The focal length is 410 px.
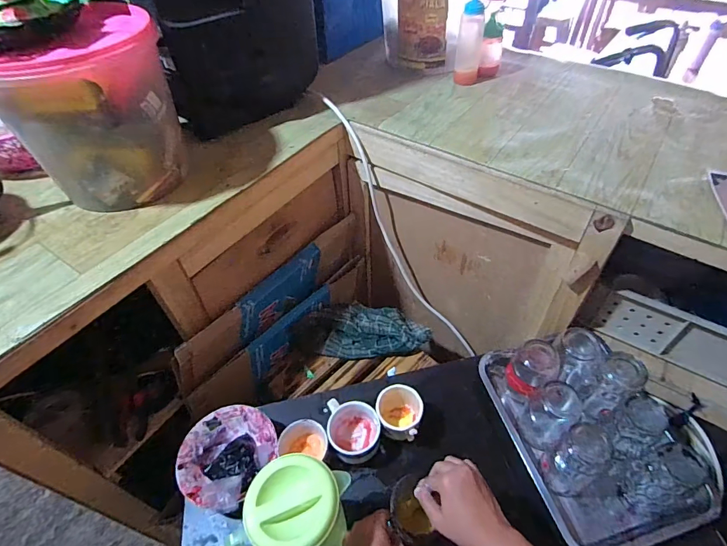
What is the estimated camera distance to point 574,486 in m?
0.628

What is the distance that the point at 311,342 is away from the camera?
98.5cm

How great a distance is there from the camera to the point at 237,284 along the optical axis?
82.0cm

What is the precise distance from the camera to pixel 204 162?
0.773 m

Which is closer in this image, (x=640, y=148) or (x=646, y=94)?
(x=640, y=148)

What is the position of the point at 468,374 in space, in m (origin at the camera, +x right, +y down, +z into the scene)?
(0.202, 0.195, 0.777)

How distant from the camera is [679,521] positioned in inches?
23.87

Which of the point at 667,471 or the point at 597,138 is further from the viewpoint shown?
the point at 597,138

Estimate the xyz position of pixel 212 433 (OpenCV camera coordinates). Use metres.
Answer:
(-0.257, 0.274, 0.709)

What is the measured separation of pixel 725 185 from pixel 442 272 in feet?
1.859

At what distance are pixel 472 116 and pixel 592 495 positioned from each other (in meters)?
0.752

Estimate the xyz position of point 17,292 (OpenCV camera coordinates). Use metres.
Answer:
(-0.475, 0.027, 0.581)

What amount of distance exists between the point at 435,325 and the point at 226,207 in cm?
66.8

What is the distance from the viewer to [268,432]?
70.8cm

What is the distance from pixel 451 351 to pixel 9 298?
3.244ft

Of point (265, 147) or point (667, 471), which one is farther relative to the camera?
point (265, 147)

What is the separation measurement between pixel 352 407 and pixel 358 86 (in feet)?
2.415

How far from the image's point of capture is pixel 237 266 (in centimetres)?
80.5

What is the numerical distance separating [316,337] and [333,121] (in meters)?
0.491

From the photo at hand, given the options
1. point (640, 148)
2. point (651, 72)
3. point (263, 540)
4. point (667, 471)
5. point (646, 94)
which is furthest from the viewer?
point (651, 72)

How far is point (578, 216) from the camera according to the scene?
0.689m

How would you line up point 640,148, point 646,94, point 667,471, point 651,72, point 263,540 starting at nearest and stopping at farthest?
point 263,540 < point 667,471 < point 640,148 < point 646,94 < point 651,72

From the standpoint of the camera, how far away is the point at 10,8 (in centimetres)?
56.7
